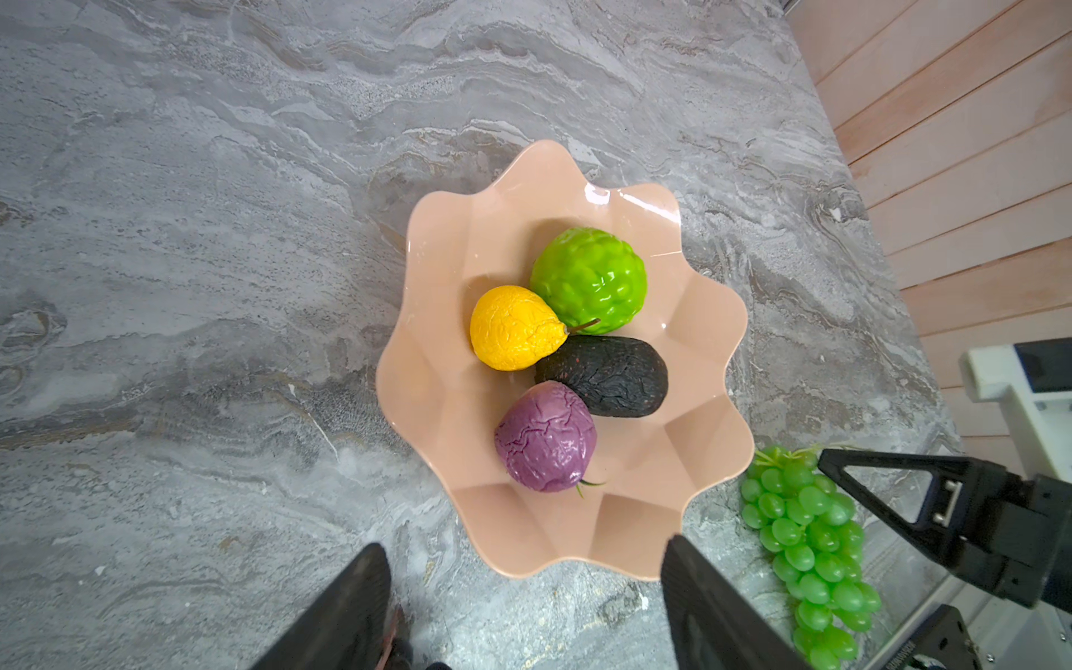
**Question:** Does the small purple plastic fruit at (545, 434) stretch wider than 3 cm? Return a boolean.
**Answer:** True

**Question:** Does the small yellow plastic fruit at (515, 329) fit in 9.5 cm of space side to side? Return a boolean.
**Answer:** True

